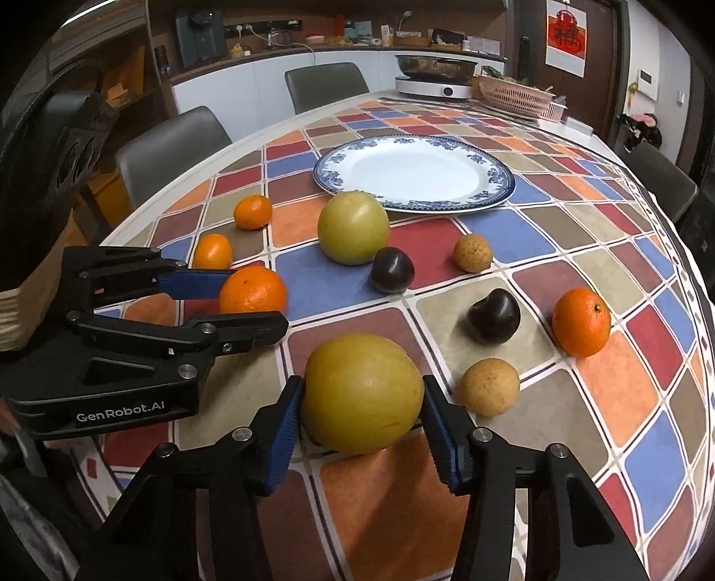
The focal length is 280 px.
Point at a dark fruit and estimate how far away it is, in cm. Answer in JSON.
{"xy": [393, 269], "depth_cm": 15.4}
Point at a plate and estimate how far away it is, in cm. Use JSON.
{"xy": [418, 174], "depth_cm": 26.6}
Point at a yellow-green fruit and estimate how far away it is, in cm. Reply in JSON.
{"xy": [363, 386], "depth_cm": 8.8}
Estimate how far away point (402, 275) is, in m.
0.15
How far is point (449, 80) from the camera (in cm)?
56.8
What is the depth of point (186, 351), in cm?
8.7
